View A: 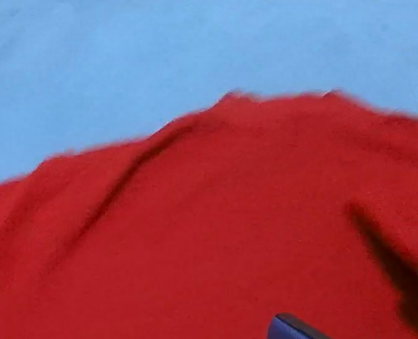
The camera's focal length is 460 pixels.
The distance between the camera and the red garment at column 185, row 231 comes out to 25.6 centimeters.
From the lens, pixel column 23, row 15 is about 44.2 centimeters away.
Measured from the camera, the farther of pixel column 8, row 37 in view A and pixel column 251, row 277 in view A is pixel column 8, row 37 in view A.
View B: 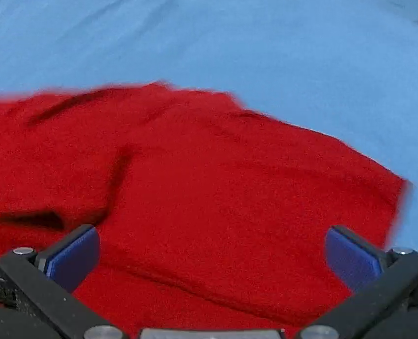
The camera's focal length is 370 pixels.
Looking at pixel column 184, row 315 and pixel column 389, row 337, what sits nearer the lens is pixel column 389, row 337.
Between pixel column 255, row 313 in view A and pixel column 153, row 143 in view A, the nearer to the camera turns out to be pixel column 255, row 313 in view A.
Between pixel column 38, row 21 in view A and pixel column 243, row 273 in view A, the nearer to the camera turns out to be pixel column 243, row 273 in view A.
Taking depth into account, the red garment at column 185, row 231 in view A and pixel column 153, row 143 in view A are 7.0 centimeters apart.
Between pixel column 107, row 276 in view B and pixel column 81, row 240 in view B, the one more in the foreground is pixel column 81, row 240 in view B.
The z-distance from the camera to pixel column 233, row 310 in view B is 22.8 centimeters.
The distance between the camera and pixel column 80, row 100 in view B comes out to 39.7 centimeters.
